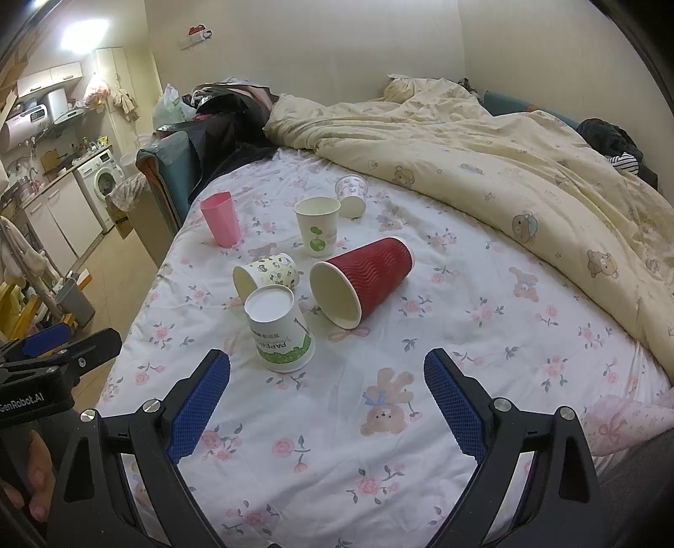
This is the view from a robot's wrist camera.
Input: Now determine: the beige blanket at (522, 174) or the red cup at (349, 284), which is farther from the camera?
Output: the beige blanket
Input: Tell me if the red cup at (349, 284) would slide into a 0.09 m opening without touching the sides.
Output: yes
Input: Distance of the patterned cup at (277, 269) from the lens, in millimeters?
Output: 326 mm
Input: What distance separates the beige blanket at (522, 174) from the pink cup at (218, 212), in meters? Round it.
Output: 0.64 m
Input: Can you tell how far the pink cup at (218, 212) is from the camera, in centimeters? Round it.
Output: 42 cm
